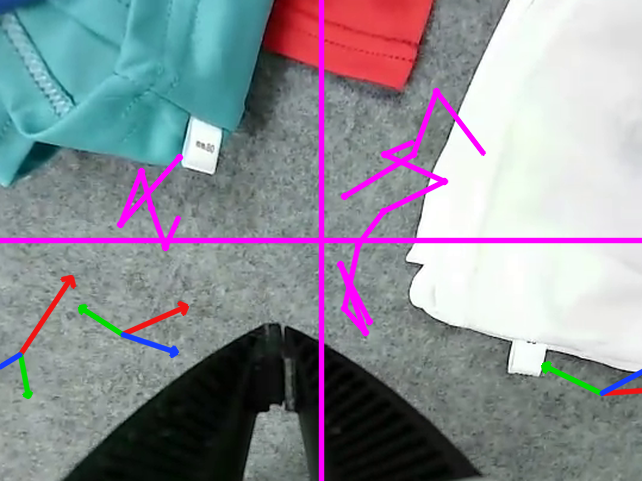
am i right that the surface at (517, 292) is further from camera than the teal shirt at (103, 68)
Yes
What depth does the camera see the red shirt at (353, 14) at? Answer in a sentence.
Its depth is about 210 mm.
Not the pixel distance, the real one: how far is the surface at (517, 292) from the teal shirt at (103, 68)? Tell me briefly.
Around 195 mm, point to point.
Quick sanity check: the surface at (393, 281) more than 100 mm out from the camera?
Yes
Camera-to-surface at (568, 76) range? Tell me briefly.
Somewhere near 225 mm.
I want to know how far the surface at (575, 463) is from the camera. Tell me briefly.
283 mm or so.
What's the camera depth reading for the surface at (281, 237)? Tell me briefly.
Looks like 239 mm.
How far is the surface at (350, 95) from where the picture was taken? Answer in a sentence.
The surface at (350, 95) sits about 223 mm away.
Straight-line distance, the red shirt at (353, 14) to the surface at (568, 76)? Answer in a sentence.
I get 91 mm.
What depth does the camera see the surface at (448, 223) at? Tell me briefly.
Estimated at 240 mm.
